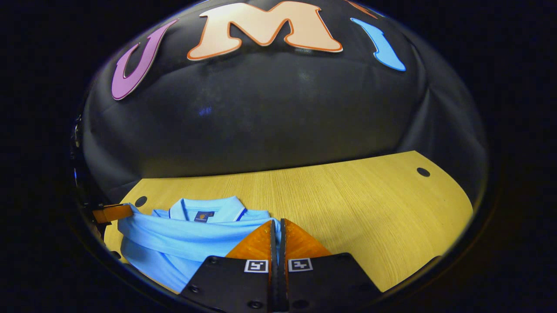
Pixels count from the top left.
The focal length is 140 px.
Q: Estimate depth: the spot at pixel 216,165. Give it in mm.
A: 318 millimeters from the camera.
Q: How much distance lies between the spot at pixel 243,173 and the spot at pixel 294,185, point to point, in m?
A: I get 0.134 meters.
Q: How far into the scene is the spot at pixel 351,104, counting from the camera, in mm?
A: Estimated at 280 millimeters.
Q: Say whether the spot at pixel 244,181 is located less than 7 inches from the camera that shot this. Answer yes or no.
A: no
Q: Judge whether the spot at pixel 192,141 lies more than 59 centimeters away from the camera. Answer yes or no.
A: no
